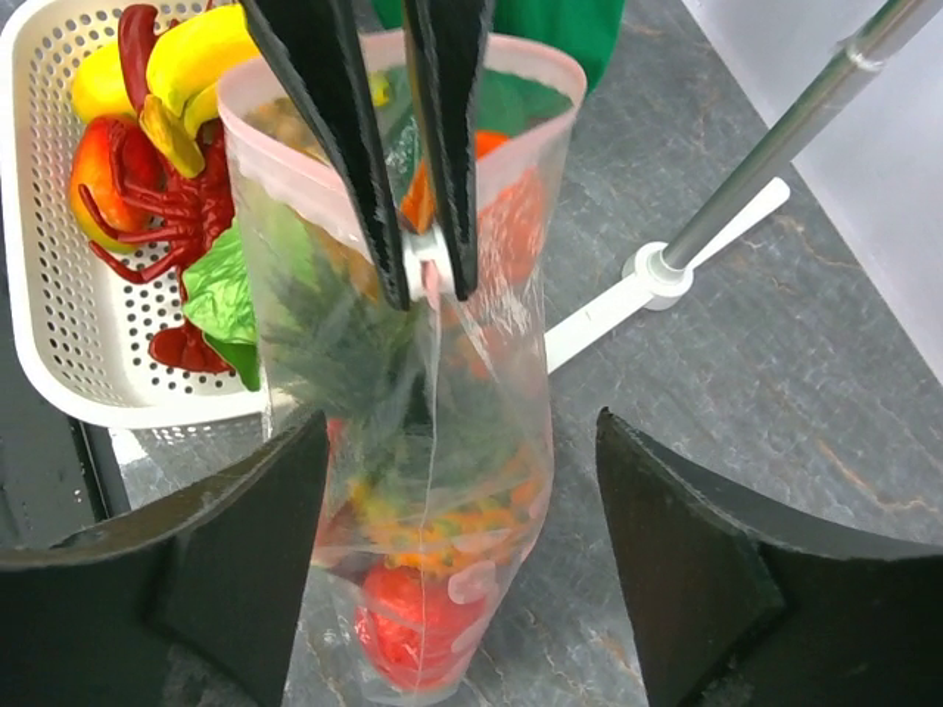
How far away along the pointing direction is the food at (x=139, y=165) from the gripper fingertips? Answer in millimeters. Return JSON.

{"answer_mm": 301}

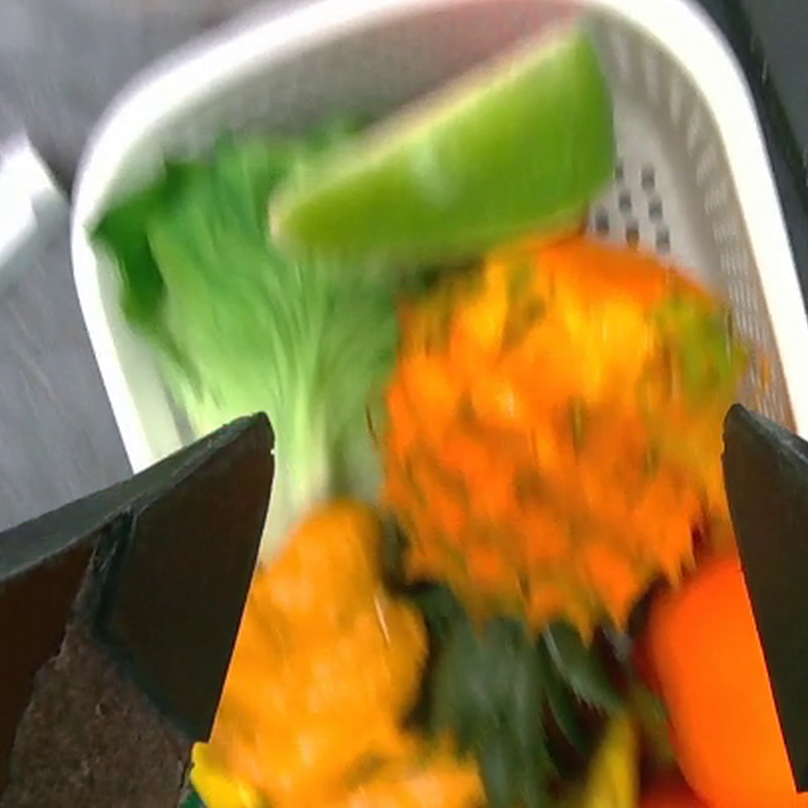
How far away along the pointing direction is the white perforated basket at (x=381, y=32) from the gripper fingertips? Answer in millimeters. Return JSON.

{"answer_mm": 144}

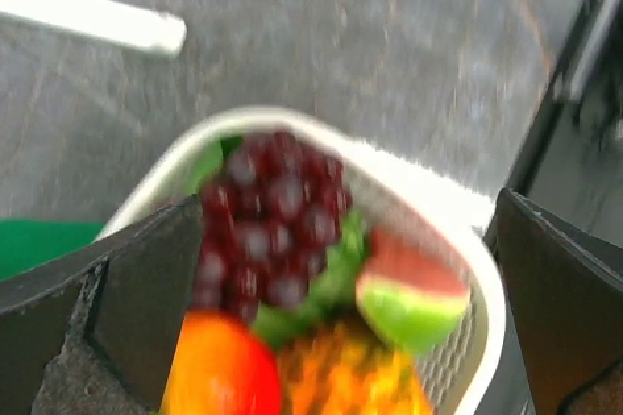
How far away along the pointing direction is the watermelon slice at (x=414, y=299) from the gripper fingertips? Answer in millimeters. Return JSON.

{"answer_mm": 21}

